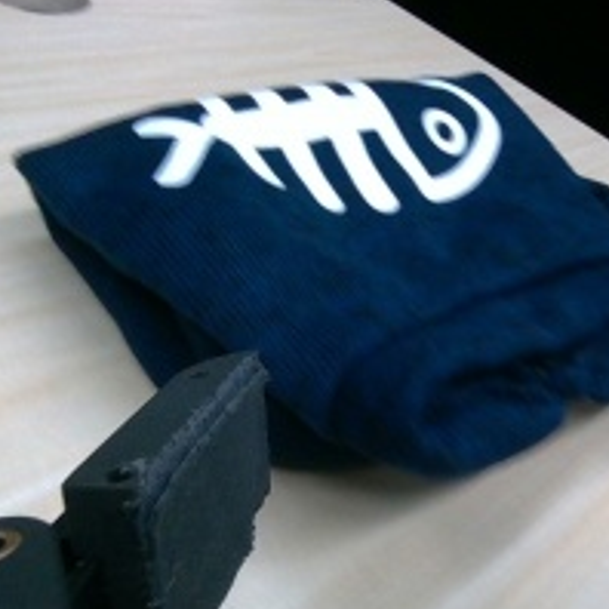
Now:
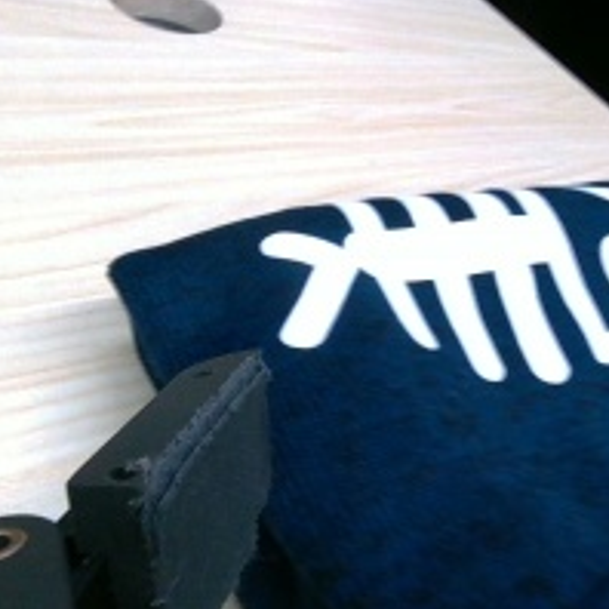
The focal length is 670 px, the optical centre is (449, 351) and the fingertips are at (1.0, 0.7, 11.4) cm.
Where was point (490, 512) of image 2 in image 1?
[327, 273]
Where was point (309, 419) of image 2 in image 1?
[179, 221]
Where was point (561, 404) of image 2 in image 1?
[394, 226]
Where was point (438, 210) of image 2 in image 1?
[279, 98]
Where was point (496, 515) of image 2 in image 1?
[332, 275]
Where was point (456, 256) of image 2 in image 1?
[297, 129]
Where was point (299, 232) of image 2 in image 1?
[164, 115]
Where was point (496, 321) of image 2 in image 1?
[336, 173]
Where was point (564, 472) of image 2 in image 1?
[394, 262]
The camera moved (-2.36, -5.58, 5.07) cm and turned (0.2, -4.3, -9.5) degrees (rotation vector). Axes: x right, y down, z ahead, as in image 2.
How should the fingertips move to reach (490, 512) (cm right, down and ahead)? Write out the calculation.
Match in image 1: (327, 273)
Lens distortion: small
Corrected for the turn = (327, 273) rotated by (-0.2, 4.3, 9.5) degrees = (392, 261)
Shift in y = 261 − 512 = -251 px
Pixels from centre = 261 − 351 = -90 px
Depth = (focal length × move down − pixels from centre × move ahead) / shift = (670 × (-5.58) − (-90) × 5.07) / (-251) = (-3738.6 − (-456.3)) / (-251) = -3282.3 / (-251) = 13.1 cm
Right of the camera = (x − centre x) × depth / focal length = (490 − 449) × 13.1 / 670 = 0.8 cm
Down from the camera = (y − centre y) × depth / focal length = (512 − 351) × 13.1 / 670 = 3.1 cm
From the fingertips = (right, down, depth) − fingertips = (0.8, 3.1, 13.1) − (1.0, 0.7, 11.4) = (-0.2, 2.4, 1.7) cm
Would the fingertips close on that exact spot? no
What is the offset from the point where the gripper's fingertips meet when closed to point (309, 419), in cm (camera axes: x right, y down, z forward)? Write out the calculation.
Match in image 1: (179, 221)
Lens distortion: small
Corrected for the turn = (179, 221) rotated by (-0.2, 4.3, 9.5) degrees = (260, 189)
Shift in y = 189 − 419 = -230 px
Pixels from centre = 189 − 351 = -162 px
Depth = (focal length × move down − pixels from centre × move ahead) / shift = (670 × (-5.58) − (-162) × 5.07) / (-230) = (-3738.6 − (-821.34)) / (-230) = -2917.26 / (-230) = 12.7 cm
Right of the camera = (x − centre x) × depth / focal length = (309 − 449) × 12.7 / 670 = -2.7 cm
Down from the camera = (y − centre y) × depth / focal length = (419 − 351) × 12.7 / 670 = 1.3 cm
From the fingertips = (right, down, depth) − fingertips = (-2.7, 1.3, 12.7) − (1.0, 0.7, 11.4) = (-3.7, 0.6, 1.3) cm
Would the fingertips close on that exact spot? maybe
